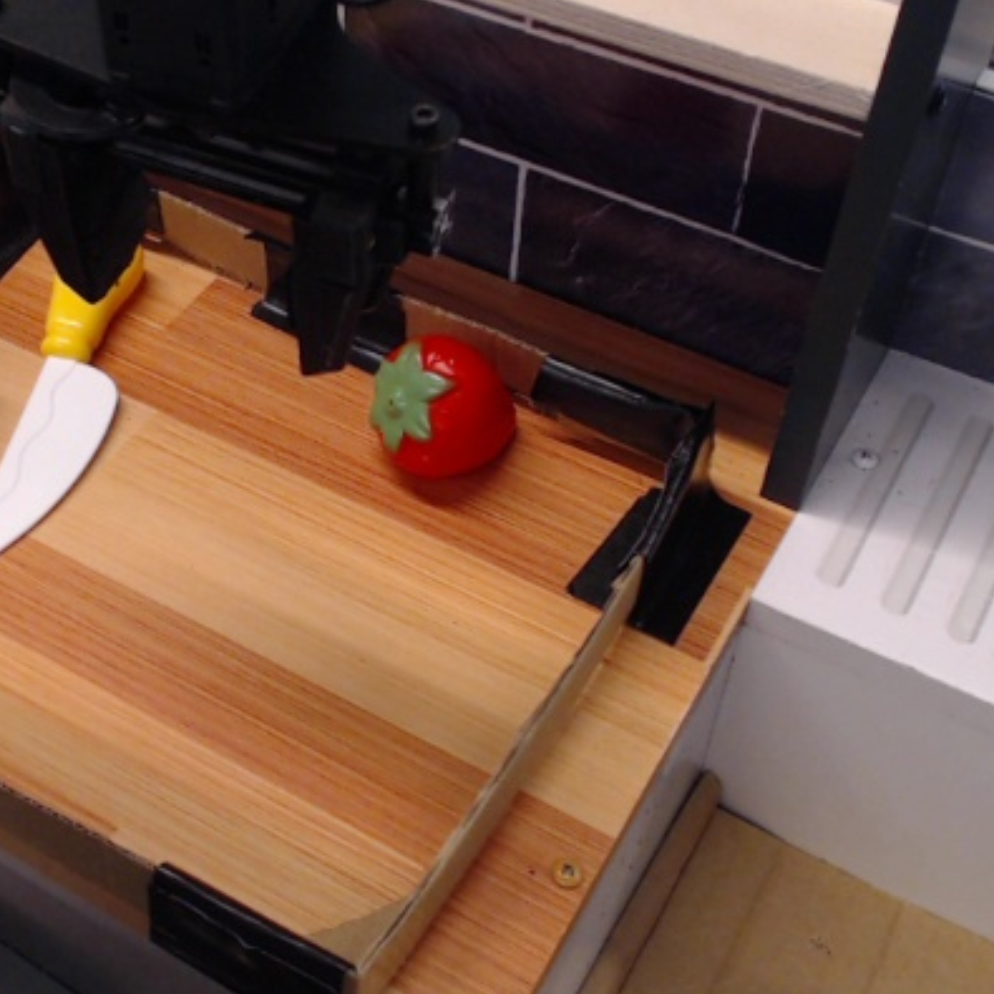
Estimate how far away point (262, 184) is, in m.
0.297
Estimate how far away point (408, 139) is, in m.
0.274
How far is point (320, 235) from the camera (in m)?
0.287
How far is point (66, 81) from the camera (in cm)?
30.4
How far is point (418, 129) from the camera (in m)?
0.275
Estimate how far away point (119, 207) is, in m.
0.337
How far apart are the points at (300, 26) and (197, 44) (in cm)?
3.1
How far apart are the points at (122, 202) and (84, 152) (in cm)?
2.6
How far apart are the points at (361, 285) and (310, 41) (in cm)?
4.7
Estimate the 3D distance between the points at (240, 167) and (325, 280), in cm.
2.7
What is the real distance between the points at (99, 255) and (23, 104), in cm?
4.3
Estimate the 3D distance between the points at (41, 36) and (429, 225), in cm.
8.2
